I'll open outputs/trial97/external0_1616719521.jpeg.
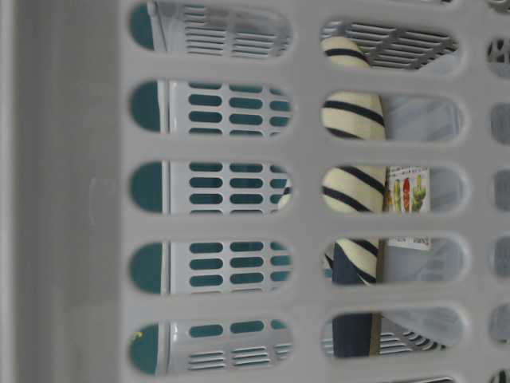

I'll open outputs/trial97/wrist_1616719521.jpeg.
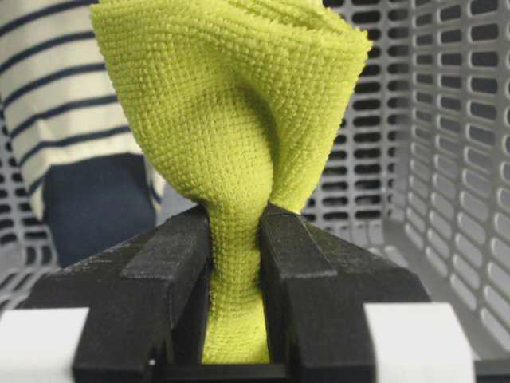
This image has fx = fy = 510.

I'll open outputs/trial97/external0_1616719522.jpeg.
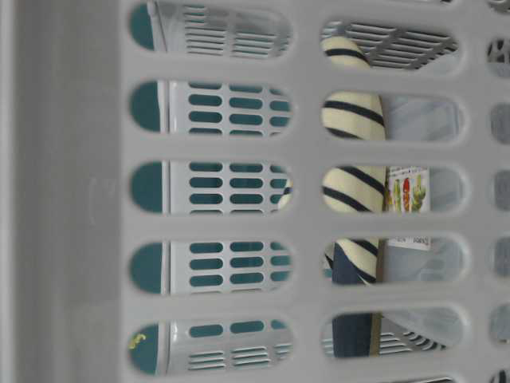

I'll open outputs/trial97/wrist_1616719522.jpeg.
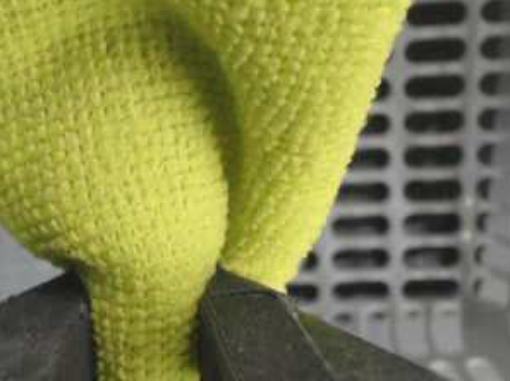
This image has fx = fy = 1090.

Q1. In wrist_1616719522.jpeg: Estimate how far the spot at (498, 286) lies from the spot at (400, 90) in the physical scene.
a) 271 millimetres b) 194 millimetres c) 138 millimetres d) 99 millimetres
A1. d)

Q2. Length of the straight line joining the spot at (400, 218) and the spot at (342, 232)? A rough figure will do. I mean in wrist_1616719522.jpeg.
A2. 26 millimetres

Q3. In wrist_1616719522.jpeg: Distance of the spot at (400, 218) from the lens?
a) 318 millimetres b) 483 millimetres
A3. b)

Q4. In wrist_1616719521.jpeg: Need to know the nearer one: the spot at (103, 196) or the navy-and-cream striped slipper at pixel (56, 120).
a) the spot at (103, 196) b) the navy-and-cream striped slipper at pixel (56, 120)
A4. b)

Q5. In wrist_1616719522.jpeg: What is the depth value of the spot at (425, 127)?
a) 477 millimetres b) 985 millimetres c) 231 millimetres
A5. a)

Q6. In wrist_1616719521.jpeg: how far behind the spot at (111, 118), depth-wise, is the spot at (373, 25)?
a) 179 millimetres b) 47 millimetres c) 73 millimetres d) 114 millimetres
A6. d)

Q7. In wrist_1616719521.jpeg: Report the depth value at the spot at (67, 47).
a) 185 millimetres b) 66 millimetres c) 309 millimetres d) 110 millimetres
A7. c)

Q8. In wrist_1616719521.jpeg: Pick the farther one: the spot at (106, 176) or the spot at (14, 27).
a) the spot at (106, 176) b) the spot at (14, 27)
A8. a)

